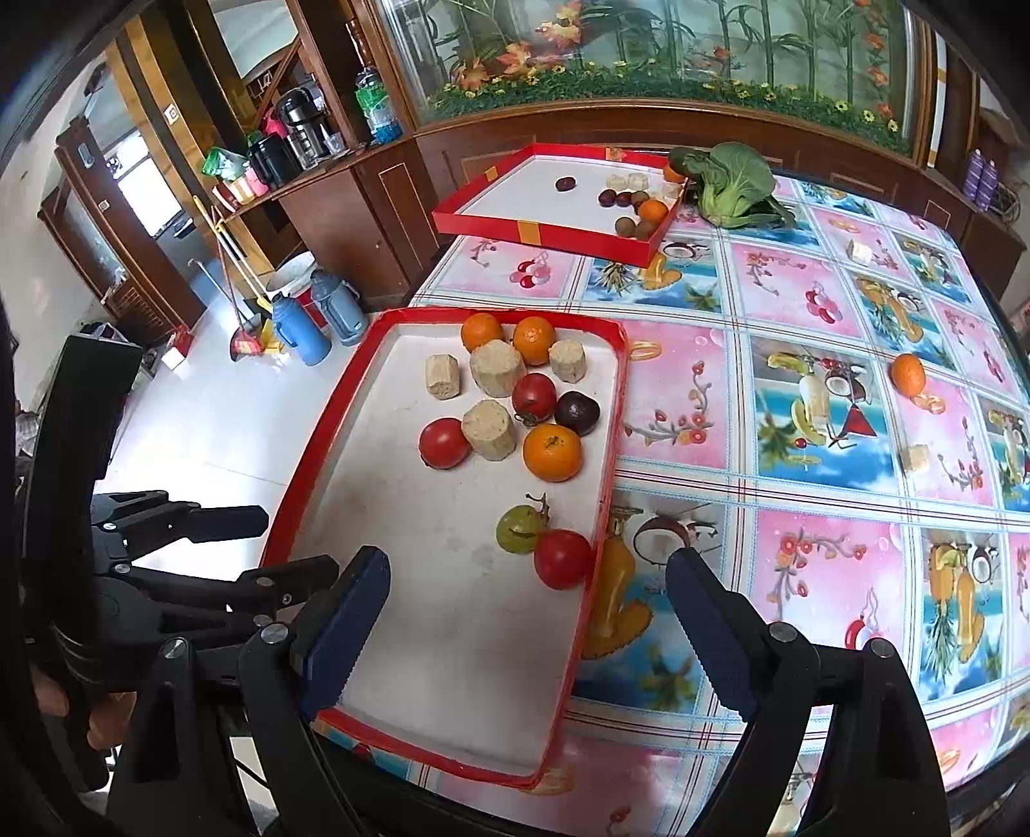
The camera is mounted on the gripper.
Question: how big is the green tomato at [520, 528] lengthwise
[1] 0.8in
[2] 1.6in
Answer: [2] 1.6in

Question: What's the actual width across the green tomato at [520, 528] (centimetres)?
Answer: 2.3cm

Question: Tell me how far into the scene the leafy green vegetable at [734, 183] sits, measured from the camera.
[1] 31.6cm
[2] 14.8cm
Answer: [1] 31.6cm

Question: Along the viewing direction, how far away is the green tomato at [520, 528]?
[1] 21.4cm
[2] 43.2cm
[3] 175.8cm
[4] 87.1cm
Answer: [1] 21.4cm

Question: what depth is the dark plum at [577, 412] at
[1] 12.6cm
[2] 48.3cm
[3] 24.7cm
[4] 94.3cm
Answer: [3] 24.7cm

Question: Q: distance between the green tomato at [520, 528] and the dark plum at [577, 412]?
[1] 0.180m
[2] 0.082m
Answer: [2] 0.082m

